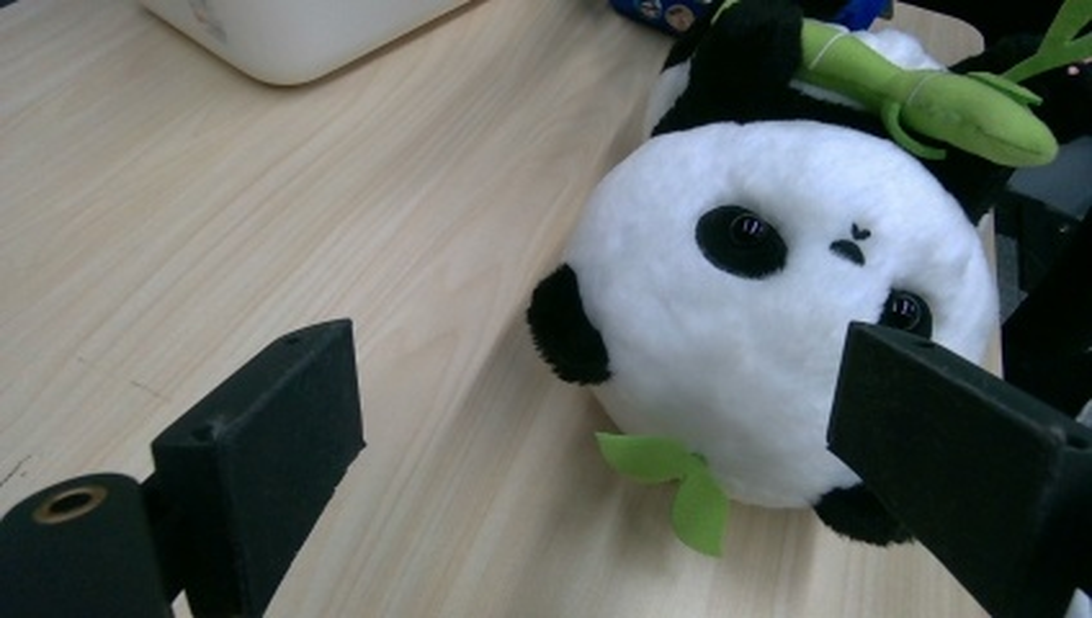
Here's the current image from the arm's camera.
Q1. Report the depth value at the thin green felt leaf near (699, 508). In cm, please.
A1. Roughly 17.3cm.

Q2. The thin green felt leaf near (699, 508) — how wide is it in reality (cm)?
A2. That'd be about 1.8cm.

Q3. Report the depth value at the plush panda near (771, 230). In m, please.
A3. 0.157m.

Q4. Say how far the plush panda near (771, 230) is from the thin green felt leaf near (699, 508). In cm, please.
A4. approx 8.7cm

